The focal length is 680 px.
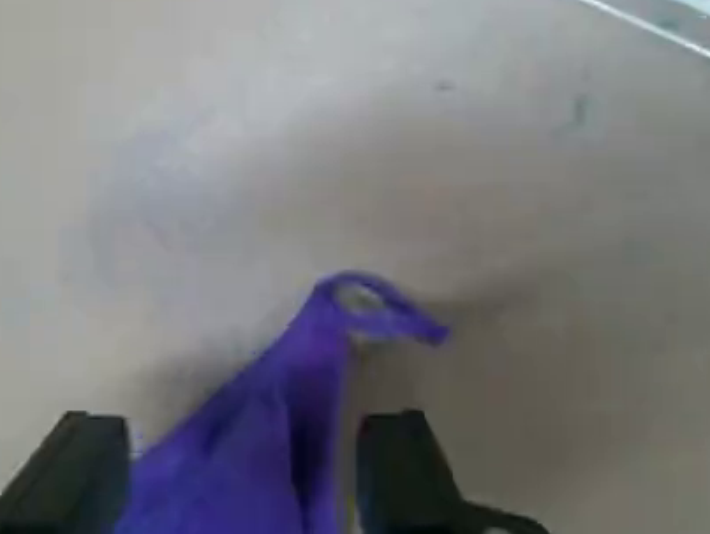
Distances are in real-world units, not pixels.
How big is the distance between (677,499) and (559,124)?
0.12 meters

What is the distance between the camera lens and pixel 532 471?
0.21 meters

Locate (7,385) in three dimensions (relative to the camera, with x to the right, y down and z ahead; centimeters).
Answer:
(-11.4, 3.9, 21.6)

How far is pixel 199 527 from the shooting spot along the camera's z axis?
0.22 m

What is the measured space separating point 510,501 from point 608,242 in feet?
0.27

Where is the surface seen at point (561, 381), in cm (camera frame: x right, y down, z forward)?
(5.9, 3.3, 20.8)

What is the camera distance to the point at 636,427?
0.687 ft

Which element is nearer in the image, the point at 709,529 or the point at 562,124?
the point at 562,124

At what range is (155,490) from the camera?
8.71 inches

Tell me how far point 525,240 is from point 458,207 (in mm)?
21

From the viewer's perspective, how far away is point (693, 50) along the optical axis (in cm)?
18.8

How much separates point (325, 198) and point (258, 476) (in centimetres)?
9.1

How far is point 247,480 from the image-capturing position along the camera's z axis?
21.9cm

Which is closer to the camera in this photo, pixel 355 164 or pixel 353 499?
pixel 355 164

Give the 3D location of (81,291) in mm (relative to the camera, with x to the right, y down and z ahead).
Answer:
(-86, 8, 209)

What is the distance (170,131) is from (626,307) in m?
0.14

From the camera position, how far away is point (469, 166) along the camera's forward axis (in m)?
0.20

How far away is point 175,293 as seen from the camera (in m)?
0.21

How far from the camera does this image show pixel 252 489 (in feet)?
0.72

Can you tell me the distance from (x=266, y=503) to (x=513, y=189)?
124 mm
